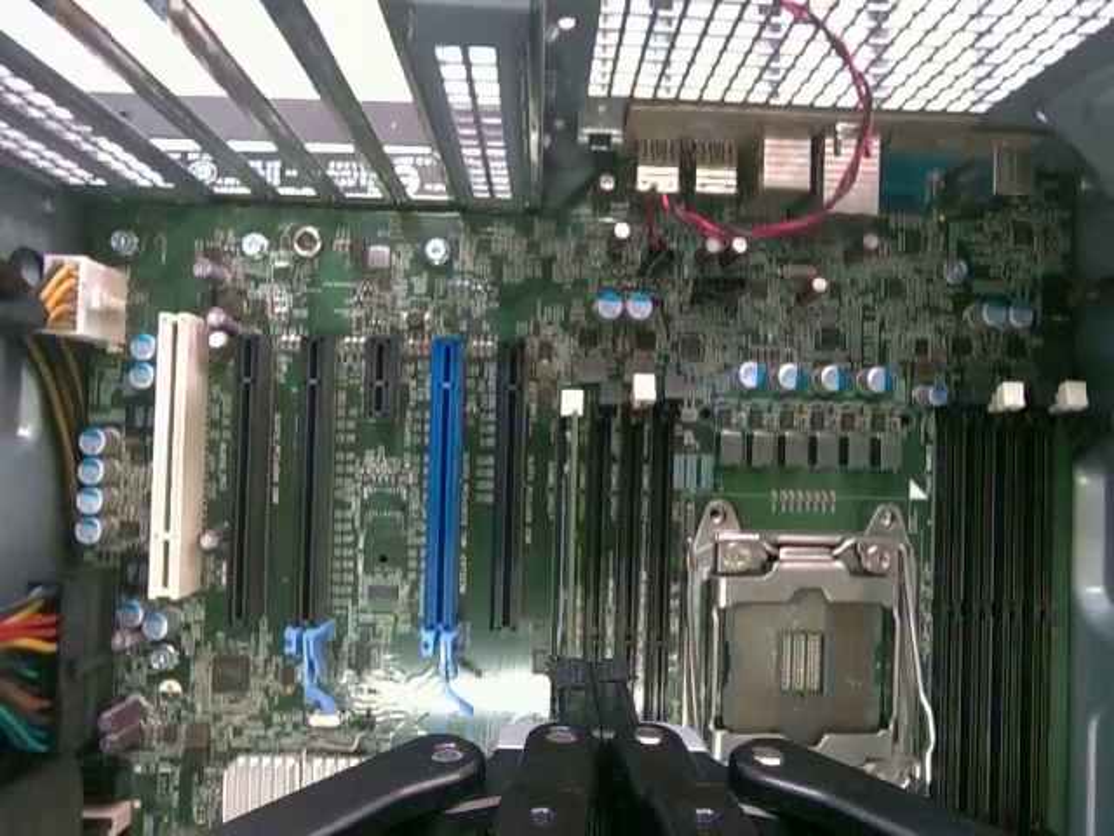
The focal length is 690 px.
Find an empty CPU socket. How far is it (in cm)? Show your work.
Pixel: (801, 652)
Edges: (692, 628), (911, 637)
Size in pixels = sqrt((911 - 692)**2 + (637 - 628)**2) = 219 px
Actual size ~ 7.3 cm
Depth = focal length * actual size / size in pixels = 690 * 7.3 / 219 = 23.0 cm
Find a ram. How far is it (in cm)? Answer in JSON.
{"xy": [568, 540], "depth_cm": 22.0}
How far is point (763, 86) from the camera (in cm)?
17.9
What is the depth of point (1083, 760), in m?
0.220
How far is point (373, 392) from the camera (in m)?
0.213
